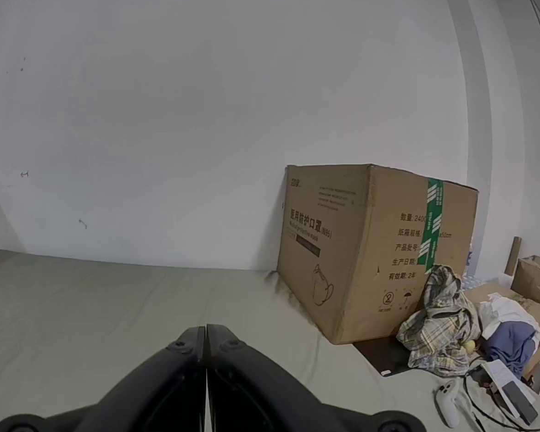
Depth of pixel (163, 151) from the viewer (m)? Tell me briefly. Pixel (163, 151) sits about 1.020 meters away.
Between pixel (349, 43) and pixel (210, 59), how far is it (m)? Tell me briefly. 0.741 meters
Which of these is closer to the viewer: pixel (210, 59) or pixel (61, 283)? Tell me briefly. Pixel (61, 283) is closer to the camera.
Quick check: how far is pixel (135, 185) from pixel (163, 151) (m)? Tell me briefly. roughly 0.195 meters
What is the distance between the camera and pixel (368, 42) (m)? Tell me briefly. Roughly 1.185 meters from the viewpoint.
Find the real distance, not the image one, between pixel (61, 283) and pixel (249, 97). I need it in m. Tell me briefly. Straight line: 1.087 meters.
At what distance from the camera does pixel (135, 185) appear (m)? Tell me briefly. 1.010 meters or so.
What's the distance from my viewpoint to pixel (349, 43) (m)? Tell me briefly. Around 1.160 meters.
